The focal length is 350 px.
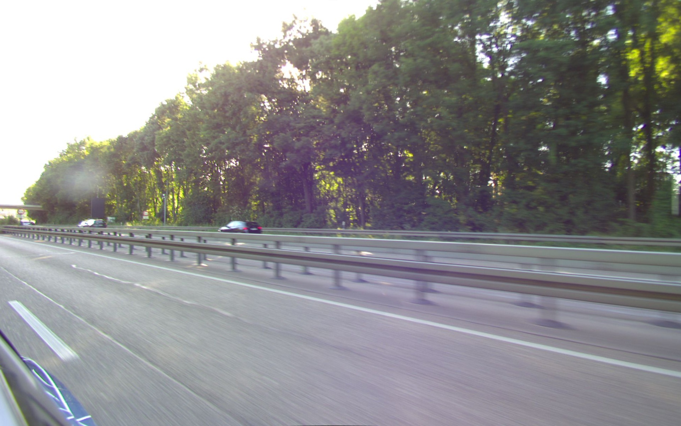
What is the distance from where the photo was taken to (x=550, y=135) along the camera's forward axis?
1934cm

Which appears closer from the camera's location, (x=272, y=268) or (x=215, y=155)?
(x=272, y=268)

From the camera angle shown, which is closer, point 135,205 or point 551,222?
point 551,222

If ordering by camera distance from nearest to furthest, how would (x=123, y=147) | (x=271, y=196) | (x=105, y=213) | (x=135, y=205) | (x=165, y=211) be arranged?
(x=271, y=196) < (x=165, y=211) < (x=123, y=147) < (x=135, y=205) < (x=105, y=213)

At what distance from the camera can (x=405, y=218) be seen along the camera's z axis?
27.5 meters

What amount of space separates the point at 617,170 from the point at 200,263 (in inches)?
899

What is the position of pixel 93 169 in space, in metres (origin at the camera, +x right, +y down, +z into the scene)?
(-46.25, -7.89, 67.83)

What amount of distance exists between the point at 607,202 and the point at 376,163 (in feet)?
47.7

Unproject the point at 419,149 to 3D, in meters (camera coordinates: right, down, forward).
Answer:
(6.01, -4.27, 25.16)

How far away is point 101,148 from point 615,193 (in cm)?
8073

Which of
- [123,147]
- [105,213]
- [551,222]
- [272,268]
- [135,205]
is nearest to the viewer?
[272,268]

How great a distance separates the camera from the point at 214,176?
43193mm

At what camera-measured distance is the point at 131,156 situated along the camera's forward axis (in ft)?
198

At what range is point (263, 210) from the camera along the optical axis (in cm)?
4780

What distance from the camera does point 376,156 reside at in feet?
86.7

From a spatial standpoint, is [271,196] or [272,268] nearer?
[272,268]

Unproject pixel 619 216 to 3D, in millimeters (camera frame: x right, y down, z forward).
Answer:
(15880, 268, 19737)

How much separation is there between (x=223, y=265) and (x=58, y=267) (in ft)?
16.7

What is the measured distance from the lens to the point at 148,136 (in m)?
54.3

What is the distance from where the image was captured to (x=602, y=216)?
1910 cm

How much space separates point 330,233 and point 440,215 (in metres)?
8.42

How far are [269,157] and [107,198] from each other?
190 feet

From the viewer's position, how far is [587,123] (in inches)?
716
